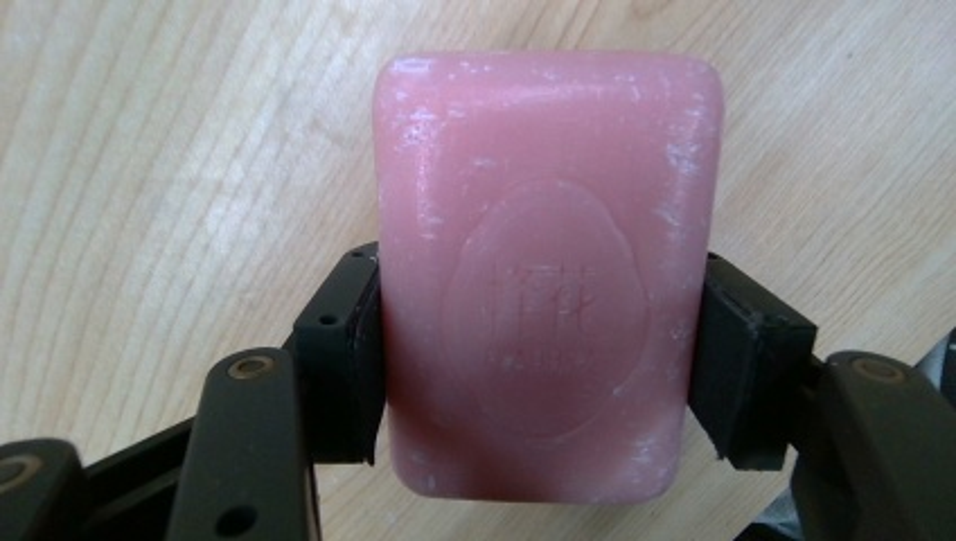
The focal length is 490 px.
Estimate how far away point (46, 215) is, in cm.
12.4
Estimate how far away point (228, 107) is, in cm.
11.6
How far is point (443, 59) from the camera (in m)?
0.06
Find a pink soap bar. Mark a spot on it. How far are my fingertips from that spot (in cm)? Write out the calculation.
Where the fingertips would meet: pixel (521, 279), depth: about 11.2 cm
Pink soap bar: pixel (546, 149), depth: about 6.3 cm
Forward = object depth - fingertip depth = 6.3 - 11.2 = -4.9 cm
Right of the fingertips: about -0.1 cm
Down from the fingertips: about -1.8 cm
Distance = sqrt(forward^2 + right^2 + down^2) = sqrt((-4.9)^2 + (-0.1)^2 + (-1.8)^2) = 5.2 cm
